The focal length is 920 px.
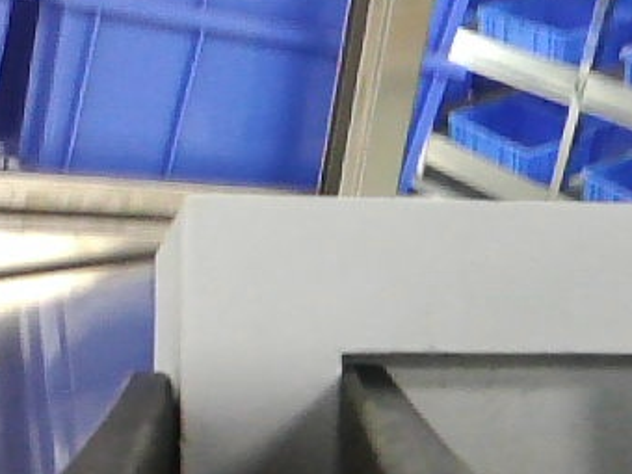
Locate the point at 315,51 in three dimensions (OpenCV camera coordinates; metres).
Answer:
(-0.001, -0.177, 0.872)

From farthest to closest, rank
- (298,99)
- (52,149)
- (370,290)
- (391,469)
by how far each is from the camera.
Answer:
(298,99) > (52,149) > (370,290) > (391,469)

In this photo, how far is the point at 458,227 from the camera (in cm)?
11.9

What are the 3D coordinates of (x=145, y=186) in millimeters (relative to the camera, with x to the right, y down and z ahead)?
(-146, -43, 782)

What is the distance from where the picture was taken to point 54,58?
0.747 meters

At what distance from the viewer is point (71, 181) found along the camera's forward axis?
2.438ft

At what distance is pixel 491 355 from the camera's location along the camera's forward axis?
12.7 cm

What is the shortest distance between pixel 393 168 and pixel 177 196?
0.208m

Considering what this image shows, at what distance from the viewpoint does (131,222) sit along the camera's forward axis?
2.556 ft

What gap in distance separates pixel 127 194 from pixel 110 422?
0.691 metres

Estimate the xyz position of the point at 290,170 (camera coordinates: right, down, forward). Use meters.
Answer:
(-0.025, -0.067, 0.920)

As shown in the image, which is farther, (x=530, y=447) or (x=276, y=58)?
(x=276, y=58)

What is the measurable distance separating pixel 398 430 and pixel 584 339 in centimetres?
3.5

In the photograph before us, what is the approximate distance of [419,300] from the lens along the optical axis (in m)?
0.118

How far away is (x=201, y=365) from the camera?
0.112 m

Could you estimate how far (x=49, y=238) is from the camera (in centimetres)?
71.6

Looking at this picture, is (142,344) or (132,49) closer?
(142,344)

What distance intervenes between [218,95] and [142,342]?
304 mm

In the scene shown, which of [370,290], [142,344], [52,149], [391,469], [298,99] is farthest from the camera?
[298,99]

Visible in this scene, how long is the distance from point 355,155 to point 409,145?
0.170 metres

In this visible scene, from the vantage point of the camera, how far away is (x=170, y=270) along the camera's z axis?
0.122m

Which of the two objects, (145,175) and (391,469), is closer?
(391,469)
